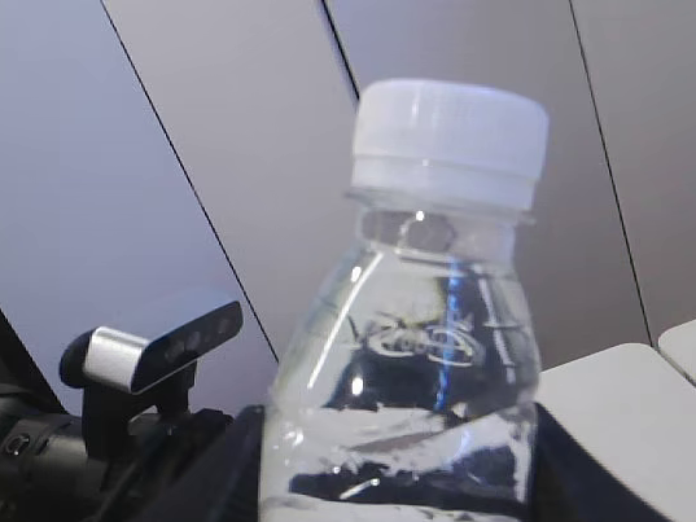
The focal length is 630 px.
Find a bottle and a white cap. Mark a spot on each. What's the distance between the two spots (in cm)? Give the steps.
Bottle: pixel (401, 420), depth ≈ 9.5 cm
White cap: pixel (436, 141), depth ≈ 9.8 cm
Offset across the image ≈ 4.3 cm
Depth offset = 9.8 - 9.5 = 0.3 cm
Total distance = sqrt(offset across the image^2 + depth offset^2) = sqrt(4.3^2 + 0.3^2) = 4.3 cm
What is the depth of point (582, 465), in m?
0.092
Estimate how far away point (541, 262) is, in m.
1.341
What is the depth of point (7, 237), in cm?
123.9
